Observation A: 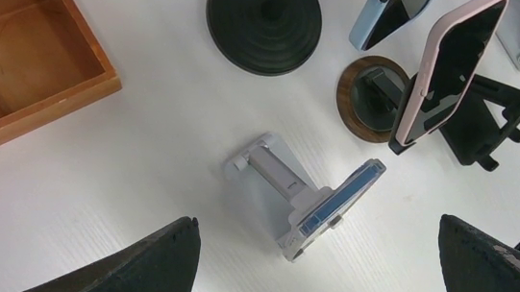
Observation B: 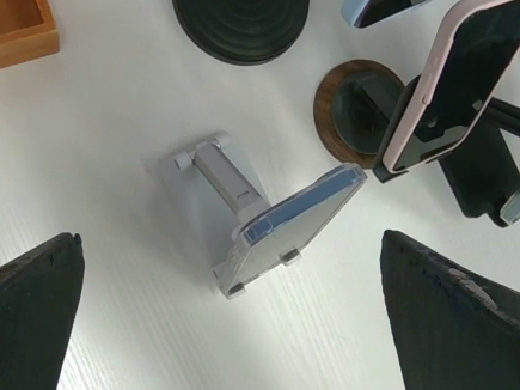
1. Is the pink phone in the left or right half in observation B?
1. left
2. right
2
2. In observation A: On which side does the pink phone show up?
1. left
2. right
2
